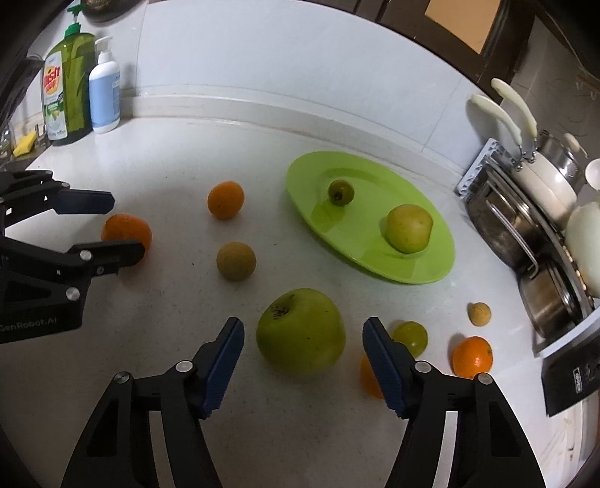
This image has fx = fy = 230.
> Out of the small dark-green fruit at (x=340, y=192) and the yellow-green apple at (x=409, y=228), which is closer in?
The yellow-green apple
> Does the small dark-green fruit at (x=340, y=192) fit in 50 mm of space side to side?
Yes
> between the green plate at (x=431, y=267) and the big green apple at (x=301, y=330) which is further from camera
The green plate
